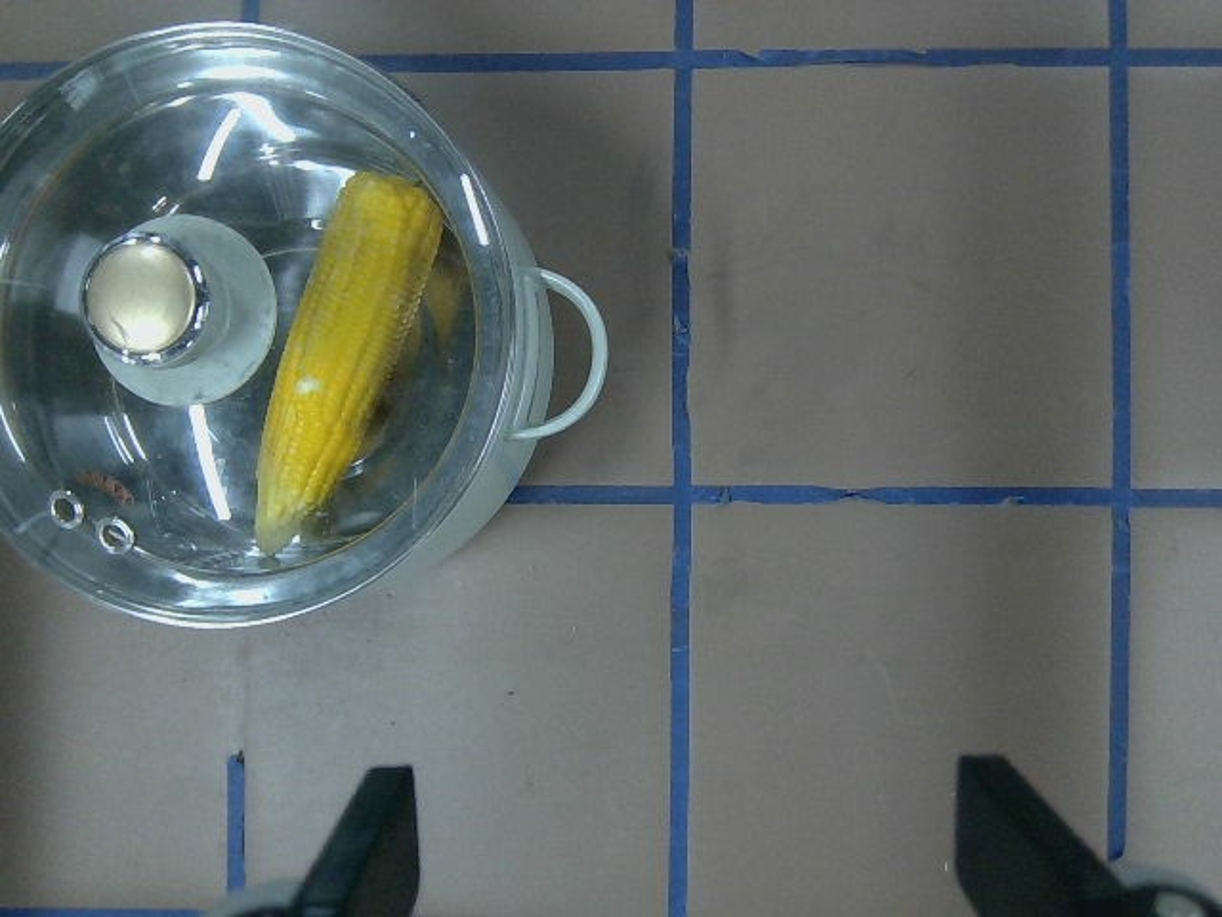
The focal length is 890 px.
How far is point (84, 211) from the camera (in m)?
0.39
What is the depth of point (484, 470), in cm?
36.2
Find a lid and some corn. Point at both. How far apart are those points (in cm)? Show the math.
Lid: pixel (176, 170), depth ≈ 41.2 cm
Corn: pixel (358, 310), depth ≈ 39.6 cm
Offset across the image ≈ 11.2 cm
Depth offset = 41.2 - 39.6 = 1.6 cm
Straight-line distance = √(offset across the image² + depth offset²) = √(11.2² + 1.6²) = 11.3 cm
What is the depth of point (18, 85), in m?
0.50
